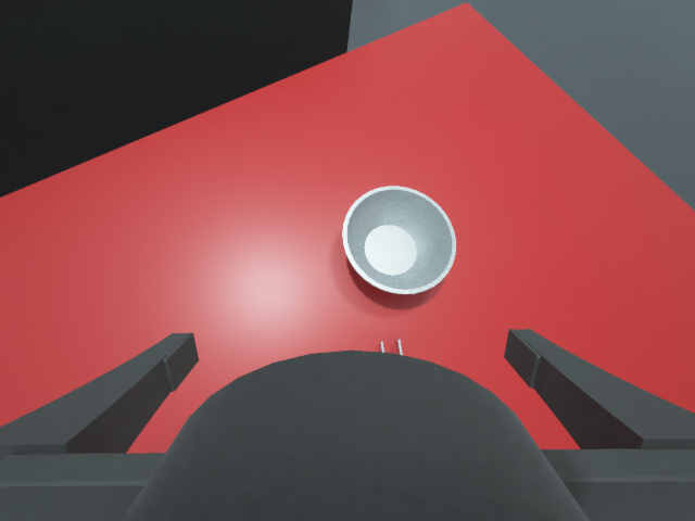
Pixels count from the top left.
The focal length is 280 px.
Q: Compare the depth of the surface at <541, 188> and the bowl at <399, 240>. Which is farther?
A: surface at <541, 188>
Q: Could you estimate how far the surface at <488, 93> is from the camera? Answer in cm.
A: 30.6
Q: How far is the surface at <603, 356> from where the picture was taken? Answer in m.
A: 0.227
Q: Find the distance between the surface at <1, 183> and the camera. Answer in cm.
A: 40.7
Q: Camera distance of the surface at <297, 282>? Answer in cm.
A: 21.7
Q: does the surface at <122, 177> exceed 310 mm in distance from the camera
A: no
